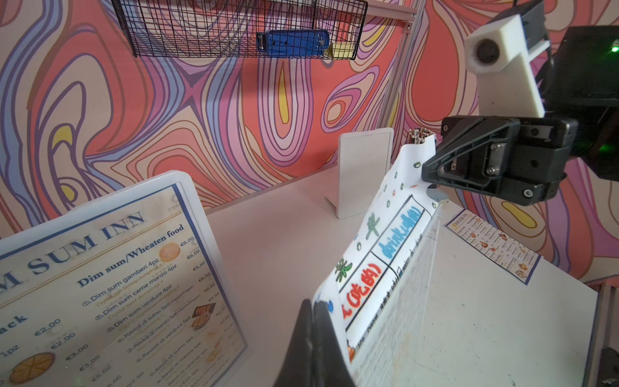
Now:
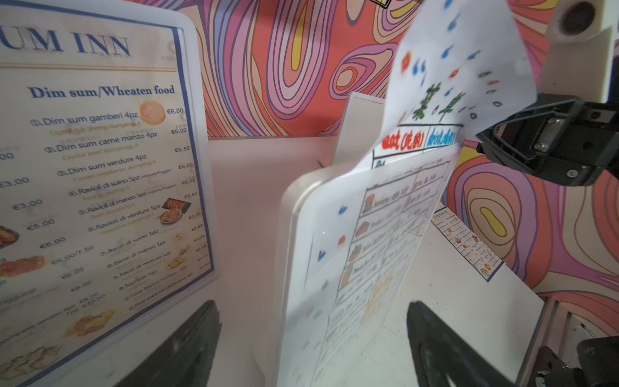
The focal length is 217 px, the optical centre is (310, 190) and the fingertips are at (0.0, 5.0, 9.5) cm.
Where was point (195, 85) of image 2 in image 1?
[198, 215]
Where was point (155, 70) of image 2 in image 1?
[165, 220]
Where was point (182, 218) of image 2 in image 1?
[210, 318]
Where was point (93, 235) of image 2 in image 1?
[142, 363]
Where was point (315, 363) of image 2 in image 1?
out of view
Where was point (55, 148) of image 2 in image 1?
[102, 314]
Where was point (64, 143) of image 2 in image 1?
[108, 307]
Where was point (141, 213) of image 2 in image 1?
[175, 329]
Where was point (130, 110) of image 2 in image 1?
[152, 259]
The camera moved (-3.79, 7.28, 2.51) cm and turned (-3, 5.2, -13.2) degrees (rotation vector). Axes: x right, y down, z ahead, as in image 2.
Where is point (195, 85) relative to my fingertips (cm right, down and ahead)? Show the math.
In image 1: (198, 215)
Lens distortion: small, but non-square pixels can throw off triangulation
Depth ≈ 20.1 cm
Right of the camera ≈ -10.8 cm
Down from the camera ≈ -9.1 cm
From the fingertips = (right, down, depth) − fingertips = (-10.8, -9.1, 20.1) − (0.0, 5.0, 9.5) = (-10.8, -14.1, 10.6) cm
Between the fingers? no
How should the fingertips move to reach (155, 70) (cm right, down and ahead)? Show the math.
In image 1: (165, 220)
Lens distortion: small, but non-square pixels can throw off triangulation
Depth ≈ 17.5 cm
Right of the camera ≈ -12.6 cm
Down from the camera ≈ -9.1 cm
From the fingertips = (right, down, depth) − fingertips = (-12.6, -9.1, 17.5) − (0.0, 5.0, 9.5) = (-12.6, -14.1, 8.0) cm
Between the fingers? no
